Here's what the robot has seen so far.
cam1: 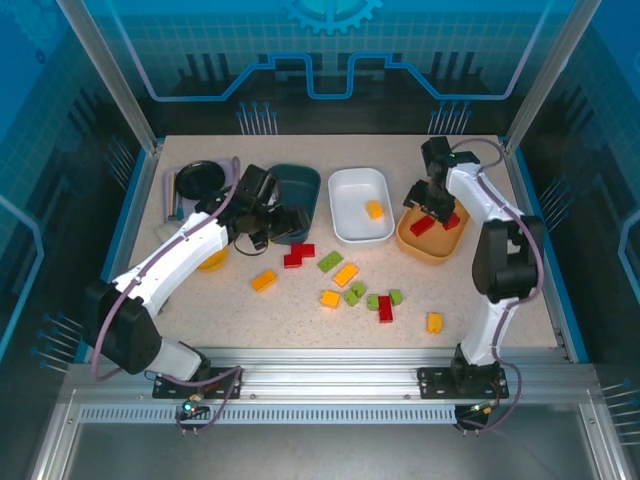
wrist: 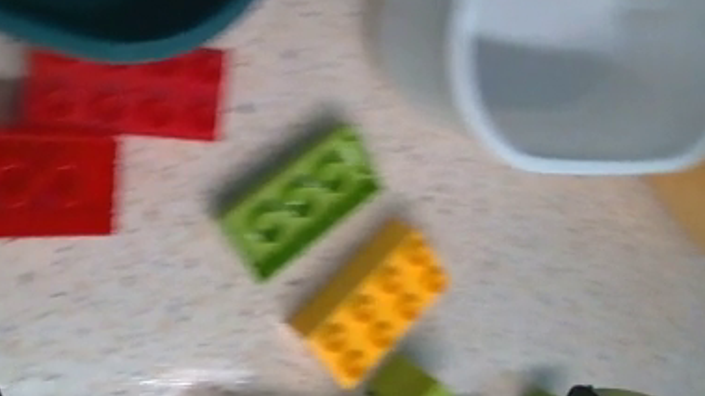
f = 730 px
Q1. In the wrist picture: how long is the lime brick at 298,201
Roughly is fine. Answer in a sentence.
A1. It's 0.06 metres long.

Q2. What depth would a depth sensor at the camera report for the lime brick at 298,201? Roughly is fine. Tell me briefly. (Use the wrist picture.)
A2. 0.28 metres, roughly.

